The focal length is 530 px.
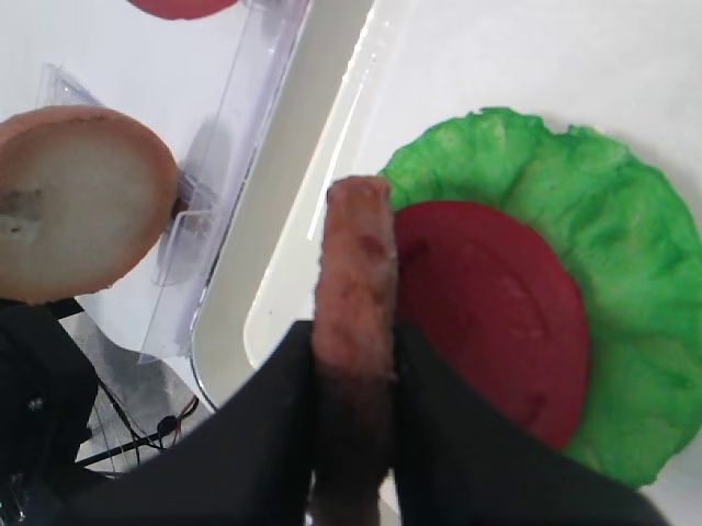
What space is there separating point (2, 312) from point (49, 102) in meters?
0.16

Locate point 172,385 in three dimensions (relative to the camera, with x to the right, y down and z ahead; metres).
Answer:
(-0.640, 0.490, 1.898)

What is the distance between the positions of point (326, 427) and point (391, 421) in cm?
1.2

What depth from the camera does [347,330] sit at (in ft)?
0.33

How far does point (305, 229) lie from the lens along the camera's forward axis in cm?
23.7

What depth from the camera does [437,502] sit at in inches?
2.52

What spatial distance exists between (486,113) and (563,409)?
87 mm

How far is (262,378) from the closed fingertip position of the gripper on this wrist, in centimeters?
3.5

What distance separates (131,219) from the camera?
0.26 m

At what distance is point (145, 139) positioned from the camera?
24.4cm

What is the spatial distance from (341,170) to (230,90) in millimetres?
78

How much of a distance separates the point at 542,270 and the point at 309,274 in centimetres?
11.6

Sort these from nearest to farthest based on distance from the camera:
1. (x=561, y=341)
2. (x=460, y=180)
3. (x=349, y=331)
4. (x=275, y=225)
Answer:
(x=349, y=331) → (x=561, y=341) → (x=460, y=180) → (x=275, y=225)

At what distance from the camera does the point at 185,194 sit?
27.7 cm

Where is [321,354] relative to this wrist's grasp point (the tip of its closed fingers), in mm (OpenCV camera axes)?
(-6, -5, -22)

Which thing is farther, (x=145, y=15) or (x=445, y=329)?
(x=145, y=15)

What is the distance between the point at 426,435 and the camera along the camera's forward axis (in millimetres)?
76

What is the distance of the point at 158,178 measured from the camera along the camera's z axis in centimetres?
26.0

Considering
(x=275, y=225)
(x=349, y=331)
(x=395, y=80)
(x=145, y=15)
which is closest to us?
(x=349, y=331)

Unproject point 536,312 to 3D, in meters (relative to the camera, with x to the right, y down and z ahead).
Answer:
(0.050, 0.018, 0.148)

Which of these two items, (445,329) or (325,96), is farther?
(325,96)

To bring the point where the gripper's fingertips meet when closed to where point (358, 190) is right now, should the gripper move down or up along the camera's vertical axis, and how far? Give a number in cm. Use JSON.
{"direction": "up", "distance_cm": 3.7}

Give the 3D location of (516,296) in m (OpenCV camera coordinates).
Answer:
(0.046, 0.014, 0.151)

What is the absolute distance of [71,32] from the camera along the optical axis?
1.099 ft

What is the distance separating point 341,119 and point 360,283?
13.2 centimetres

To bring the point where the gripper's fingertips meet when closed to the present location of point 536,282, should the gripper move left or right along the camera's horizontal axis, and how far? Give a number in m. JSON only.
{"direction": "right", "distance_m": 0.051}

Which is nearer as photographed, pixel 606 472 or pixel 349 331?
pixel 349 331
